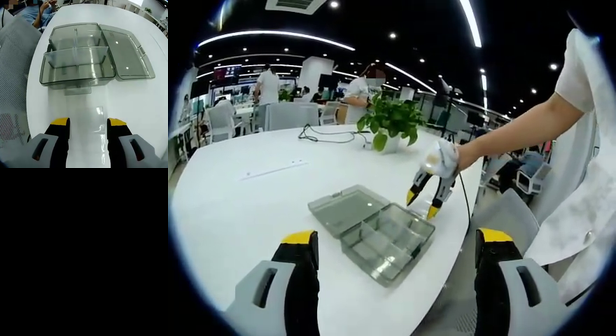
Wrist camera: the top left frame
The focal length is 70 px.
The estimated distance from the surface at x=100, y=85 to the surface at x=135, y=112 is 10 centimeters.
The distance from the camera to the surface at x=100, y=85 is 14 centimeters.
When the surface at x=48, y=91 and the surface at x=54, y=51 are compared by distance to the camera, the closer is the surface at x=54, y=51.
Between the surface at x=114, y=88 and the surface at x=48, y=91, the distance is 14 centimeters.
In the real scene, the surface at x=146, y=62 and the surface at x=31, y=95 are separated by 29 centimeters, point to point.
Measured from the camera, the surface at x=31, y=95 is 14 centimeters away.
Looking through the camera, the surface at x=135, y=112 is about 12 centimeters away.
